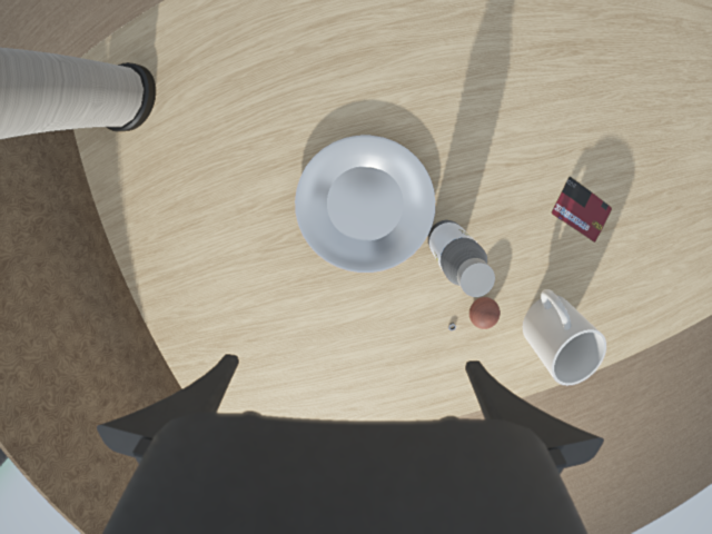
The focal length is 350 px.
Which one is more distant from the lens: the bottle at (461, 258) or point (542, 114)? point (542, 114)
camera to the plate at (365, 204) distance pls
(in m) 0.386
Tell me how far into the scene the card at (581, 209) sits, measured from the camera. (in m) 0.378
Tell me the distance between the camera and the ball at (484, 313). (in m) 0.390
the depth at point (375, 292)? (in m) 0.426
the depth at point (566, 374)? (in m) 0.371
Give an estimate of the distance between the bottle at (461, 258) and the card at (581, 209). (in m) 0.222
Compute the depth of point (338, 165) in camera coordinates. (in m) 0.367
